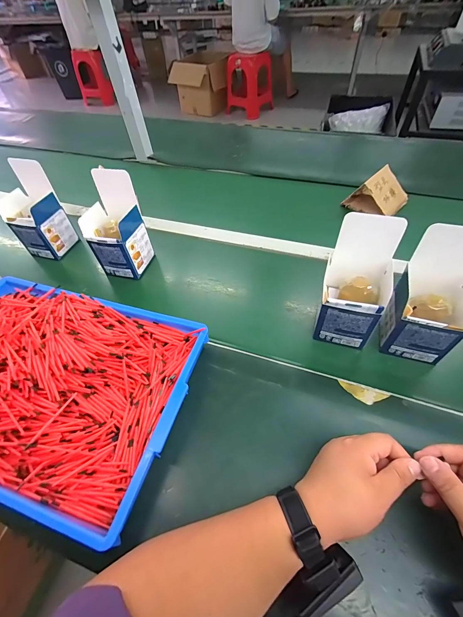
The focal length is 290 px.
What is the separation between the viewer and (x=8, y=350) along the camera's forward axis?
409 mm

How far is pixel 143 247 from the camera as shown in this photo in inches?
23.18

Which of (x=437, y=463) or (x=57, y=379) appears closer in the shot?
(x=437, y=463)

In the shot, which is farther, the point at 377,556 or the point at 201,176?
the point at 201,176

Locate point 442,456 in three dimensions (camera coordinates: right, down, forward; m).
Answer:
(0.216, 0.152, 0.293)

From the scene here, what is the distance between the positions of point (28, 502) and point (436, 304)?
1.836ft

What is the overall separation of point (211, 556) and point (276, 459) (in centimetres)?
13.7

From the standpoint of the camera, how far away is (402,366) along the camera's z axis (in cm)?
43.7

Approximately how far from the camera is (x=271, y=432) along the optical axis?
38.7 cm

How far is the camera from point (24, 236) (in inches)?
24.31

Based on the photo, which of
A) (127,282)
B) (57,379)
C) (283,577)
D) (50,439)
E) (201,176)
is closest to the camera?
(283,577)

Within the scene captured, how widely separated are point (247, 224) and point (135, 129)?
44.2 cm

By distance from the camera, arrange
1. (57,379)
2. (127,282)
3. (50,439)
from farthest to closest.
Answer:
1. (127,282)
2. (57,379)
3. (50,439)

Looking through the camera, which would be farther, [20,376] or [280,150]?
[280,150]

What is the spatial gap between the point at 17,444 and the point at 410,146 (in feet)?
4.70

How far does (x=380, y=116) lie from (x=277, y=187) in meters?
1.86

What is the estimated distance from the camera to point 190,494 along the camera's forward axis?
1.166 ft

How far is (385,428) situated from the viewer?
14.91 inches

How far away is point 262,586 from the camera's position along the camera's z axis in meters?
0.25

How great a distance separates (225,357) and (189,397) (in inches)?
3.36

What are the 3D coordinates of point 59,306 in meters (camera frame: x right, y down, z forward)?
(-0.282, -0.003, 0.468)

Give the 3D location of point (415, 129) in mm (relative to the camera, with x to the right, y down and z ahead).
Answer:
(1114, -1084, 1725)

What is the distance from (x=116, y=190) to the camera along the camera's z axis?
21.39 inches
